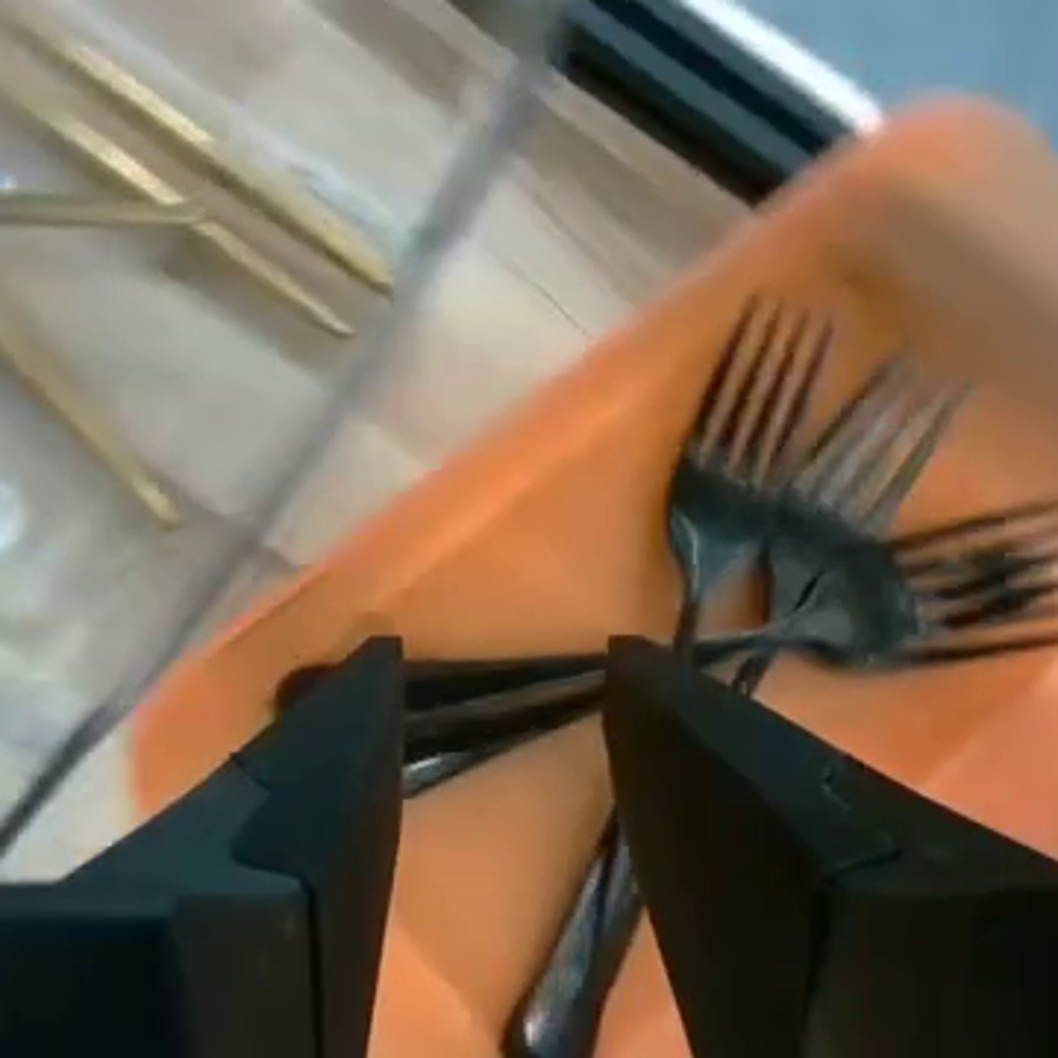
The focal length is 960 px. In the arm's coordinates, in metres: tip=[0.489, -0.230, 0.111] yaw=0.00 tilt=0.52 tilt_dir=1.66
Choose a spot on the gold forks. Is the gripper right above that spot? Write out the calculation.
Gold forks: at (60, 204)
Going straight down, the gripper lands at: (509, 673)
Gap right in the picture ≈ -0.103 m
Gap up in the picture ≈ 0.107 m
Picture right, in the arm's axes = (cos(yaw), sin(yaw)) = (cos(0.00), sin(0.00)) = (1.000, 0.000)
Picture up, in the arm's axes = (-sin(yaw), cos(yaw)) = (0.000, 1.000)
Move = gap right * picture right + gap up * picture up = -0.103 * (1.000, 0.000) + 0.107 * (0.000, 1.000) = (-0.103, 0.107) m
New position = tip + move = (0.489, -0.230) + (-0.103, 0.107) = (0.386, -0.123) m
Distance to move = sqrt((-0.103)^2 + 0.107^2) = 0.149 m
Lined up (within 0.02 m)? 0.149 >= 0.02, so no
